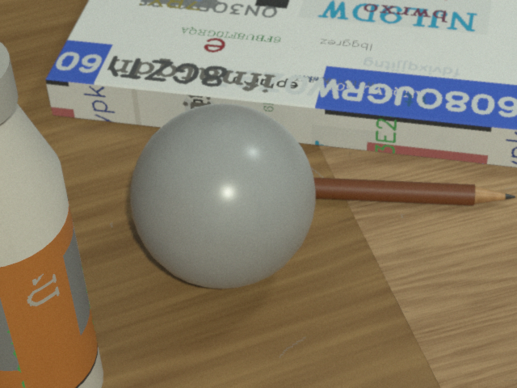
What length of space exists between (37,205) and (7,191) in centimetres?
1.1

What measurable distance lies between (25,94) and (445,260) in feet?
0.674

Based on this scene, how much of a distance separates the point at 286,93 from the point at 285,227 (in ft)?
0.322

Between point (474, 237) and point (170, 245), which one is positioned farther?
point (474, 237)

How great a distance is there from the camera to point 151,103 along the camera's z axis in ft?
1.638

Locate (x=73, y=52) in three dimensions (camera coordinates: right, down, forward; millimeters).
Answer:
(-80, -62, 515)

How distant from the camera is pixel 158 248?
41.1cm

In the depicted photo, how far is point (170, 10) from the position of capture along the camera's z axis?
1.755ft

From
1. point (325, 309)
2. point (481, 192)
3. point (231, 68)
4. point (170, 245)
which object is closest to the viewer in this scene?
point (170, 245)

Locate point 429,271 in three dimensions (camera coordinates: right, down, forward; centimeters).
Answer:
(6.4, 2.9, 44.3)

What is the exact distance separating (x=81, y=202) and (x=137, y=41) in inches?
3.28

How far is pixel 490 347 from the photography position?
0.416 meters

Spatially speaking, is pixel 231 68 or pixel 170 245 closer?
pixel 170 245

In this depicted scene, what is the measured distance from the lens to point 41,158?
0.338 meters

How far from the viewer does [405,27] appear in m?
0.519

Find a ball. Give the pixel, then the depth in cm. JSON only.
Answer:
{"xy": [222, 196], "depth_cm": 39.5}

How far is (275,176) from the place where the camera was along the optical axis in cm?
40.2

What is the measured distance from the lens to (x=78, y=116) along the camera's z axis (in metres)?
0.514
